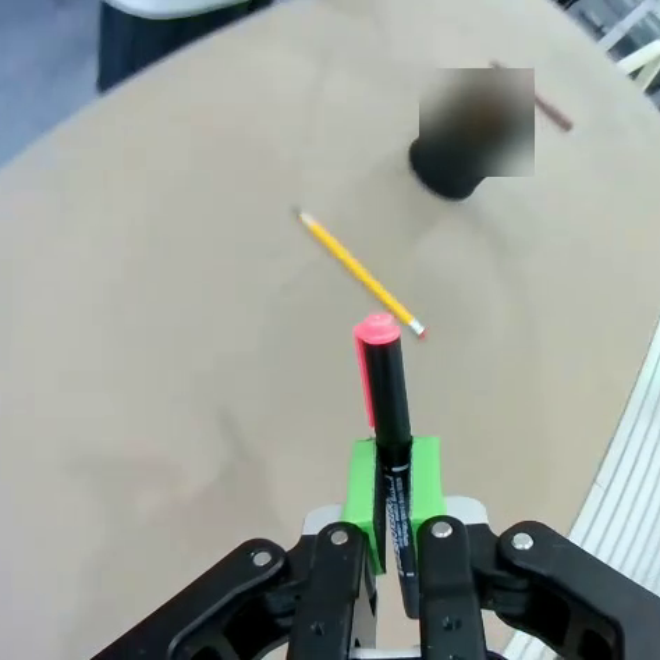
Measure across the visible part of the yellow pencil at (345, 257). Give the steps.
Physical size ≈ 15.8 cm
Edges: (297, 209), (424, 336)
Size in the image = √((424 − 297)² + (336 − 209)²) = 180 px
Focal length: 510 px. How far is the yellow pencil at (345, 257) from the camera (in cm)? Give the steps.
Depth = focal length × physical size / size in the image = 510 × 15.8 / 180 = 44.8 cm
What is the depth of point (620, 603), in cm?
7.7
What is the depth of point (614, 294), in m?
0.569
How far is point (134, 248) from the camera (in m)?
0.363
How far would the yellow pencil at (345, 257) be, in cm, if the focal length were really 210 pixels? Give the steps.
Depth = focal length × physical size / size in the image = 210 × 15.8 / 180 = 18.4 cm
